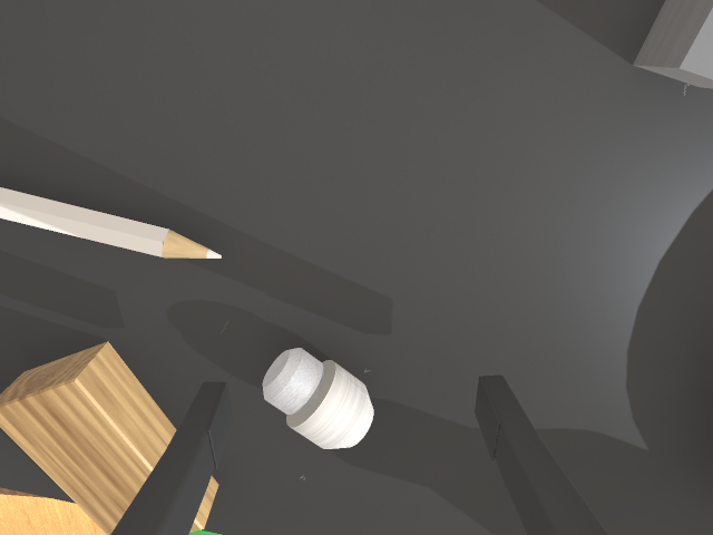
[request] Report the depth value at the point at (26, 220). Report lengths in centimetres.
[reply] Roughly 12.3 cm
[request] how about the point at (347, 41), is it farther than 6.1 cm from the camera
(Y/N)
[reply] Y
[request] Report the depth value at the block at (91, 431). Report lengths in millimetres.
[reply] Roughly 143 mm
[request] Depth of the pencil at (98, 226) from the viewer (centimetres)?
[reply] Roughly 12.3 cm
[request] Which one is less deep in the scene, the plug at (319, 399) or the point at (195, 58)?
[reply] The point at (195, 58)
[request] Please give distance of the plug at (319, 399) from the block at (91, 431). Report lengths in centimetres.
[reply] Roughly 7.4 cm
